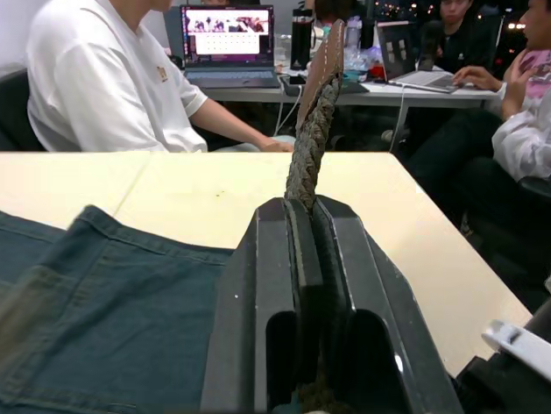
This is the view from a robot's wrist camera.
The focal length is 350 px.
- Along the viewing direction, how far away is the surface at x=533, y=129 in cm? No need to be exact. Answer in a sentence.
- The camera is 108 centimetres from the surface at x=533, y=129.
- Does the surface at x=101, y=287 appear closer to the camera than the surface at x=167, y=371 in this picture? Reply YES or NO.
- NO
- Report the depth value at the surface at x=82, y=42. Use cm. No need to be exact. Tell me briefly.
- About 66 centimetres from the camera.
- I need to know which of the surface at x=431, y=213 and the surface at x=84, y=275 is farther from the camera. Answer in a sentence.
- The more distant is the surface at x=431, y=213.
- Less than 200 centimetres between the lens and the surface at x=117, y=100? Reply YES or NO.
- YES
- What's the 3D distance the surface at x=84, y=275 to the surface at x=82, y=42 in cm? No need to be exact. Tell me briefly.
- About 55 centimetres.
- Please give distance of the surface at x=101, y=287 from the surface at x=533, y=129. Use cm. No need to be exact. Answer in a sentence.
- That's roughly 128 centimetres.
